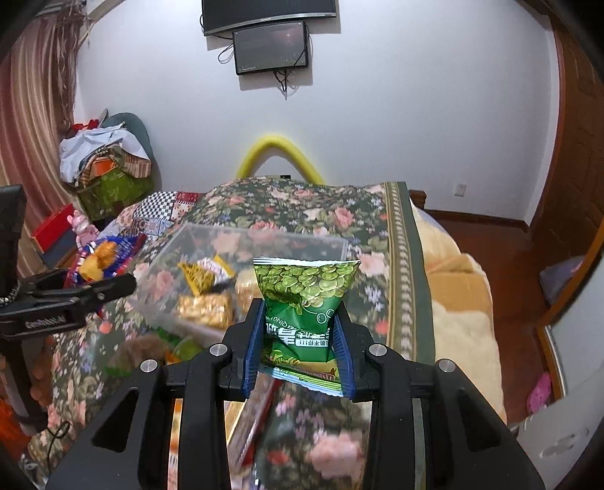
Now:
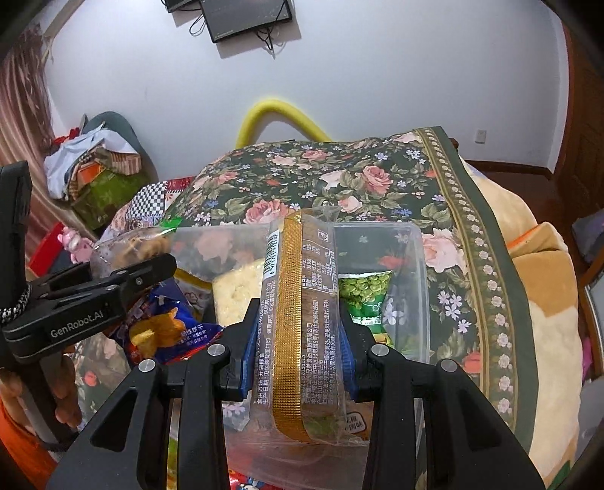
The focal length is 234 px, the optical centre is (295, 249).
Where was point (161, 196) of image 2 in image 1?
[170, 204]
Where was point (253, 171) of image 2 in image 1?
[256, 199]
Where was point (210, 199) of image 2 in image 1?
[224, 214]
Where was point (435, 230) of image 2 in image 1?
[372, 252]
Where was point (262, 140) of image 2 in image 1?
[263, 171]
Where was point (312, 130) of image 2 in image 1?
[307, 169]
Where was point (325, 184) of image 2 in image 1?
[306, 216]
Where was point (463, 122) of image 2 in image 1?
[445, 176]
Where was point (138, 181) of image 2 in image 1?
[143, 185]
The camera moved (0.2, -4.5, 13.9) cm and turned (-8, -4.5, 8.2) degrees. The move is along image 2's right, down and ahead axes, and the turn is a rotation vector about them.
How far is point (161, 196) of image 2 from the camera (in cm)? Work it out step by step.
Same point in image 1: (170, 204)
Lens distortion: too large to triangulate
Depth by eye: about 72.9 cm
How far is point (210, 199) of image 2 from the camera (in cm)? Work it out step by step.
Same point in image 1: (224, 214)
Lens distortion: too large to triangulate
Depth by eye: about 33.8 cm
